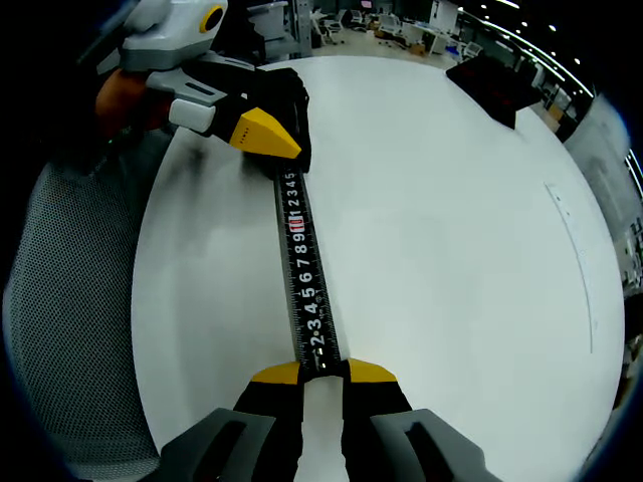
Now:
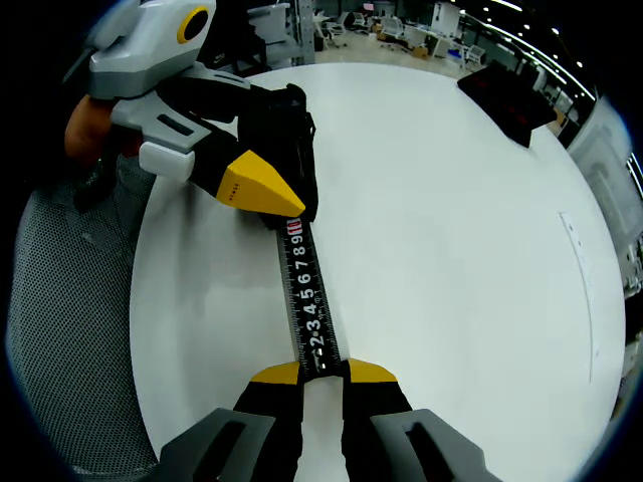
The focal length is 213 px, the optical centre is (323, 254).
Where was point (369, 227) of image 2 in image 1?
[356, 183]
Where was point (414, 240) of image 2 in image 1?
[397, 194]
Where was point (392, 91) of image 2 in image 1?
[382, 81]
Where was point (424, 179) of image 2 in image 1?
[407, 149]
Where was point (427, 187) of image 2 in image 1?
[410, 155]
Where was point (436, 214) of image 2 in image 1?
[418, 175]
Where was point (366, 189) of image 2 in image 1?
[354, 155]
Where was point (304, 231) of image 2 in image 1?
[299, 180]
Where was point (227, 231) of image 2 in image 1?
[232, 189]
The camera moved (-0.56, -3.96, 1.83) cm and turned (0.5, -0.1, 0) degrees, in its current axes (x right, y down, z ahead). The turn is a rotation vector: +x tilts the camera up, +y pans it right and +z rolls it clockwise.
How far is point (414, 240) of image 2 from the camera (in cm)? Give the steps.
Match in image 1: (397, 194)
Lens distortion: too large to triangulate
Estimated depth: about 15.4 cm
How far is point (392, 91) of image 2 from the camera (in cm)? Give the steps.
Match in image 1: (382, 81)
Lens distortion: too large to triangulate
Estimated depth: about 25.1 cm
